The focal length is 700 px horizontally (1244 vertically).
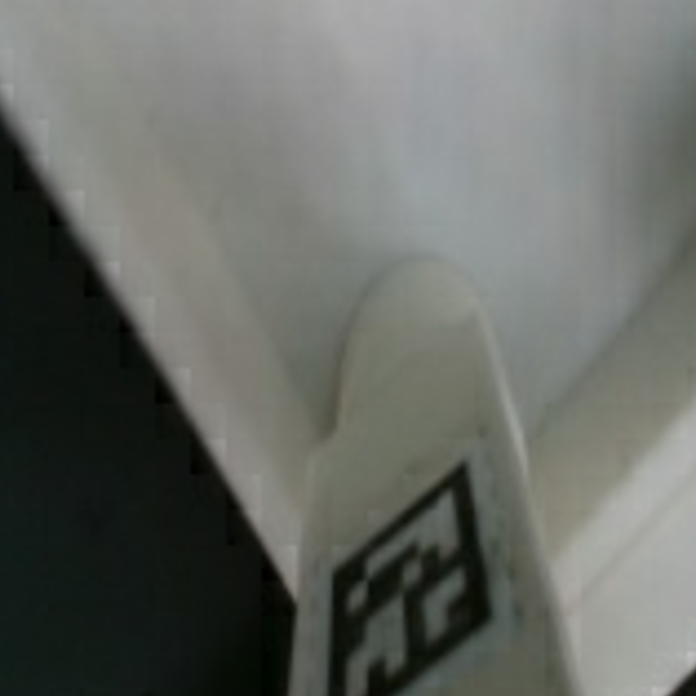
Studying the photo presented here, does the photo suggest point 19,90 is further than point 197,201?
No

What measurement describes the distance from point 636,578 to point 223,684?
91 millimetres

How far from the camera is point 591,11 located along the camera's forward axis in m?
0.13

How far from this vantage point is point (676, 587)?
0.398 feet

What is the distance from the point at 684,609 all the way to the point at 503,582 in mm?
65

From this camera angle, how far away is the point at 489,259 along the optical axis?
13.7 cm

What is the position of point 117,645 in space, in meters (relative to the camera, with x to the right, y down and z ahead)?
(-0.050, 0.037, 0.158)

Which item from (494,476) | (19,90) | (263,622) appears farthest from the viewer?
(263,622)

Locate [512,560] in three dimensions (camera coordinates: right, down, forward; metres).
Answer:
(0.018, 0.013, 0.077)

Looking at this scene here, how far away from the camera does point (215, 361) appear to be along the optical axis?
12.2cm

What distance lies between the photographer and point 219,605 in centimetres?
15.5

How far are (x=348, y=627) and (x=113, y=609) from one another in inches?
3.46

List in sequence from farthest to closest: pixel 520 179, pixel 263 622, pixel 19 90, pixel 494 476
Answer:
pixel 263 622 → pixel 520 179 → pixel 19 90 → pixel 494 476

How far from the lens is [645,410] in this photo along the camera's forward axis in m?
0.12

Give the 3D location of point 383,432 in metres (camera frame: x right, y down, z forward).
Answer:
(0.005, 0.006, 0.094)

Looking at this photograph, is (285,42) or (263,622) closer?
(285,42)

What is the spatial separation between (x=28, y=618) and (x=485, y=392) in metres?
0.11

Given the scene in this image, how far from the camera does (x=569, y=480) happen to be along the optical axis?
12.6 cm

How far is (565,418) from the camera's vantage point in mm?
136

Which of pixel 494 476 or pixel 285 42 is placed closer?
pixel 494 476

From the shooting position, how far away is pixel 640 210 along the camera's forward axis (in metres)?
0.14

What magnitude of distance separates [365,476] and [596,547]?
4.9 cm
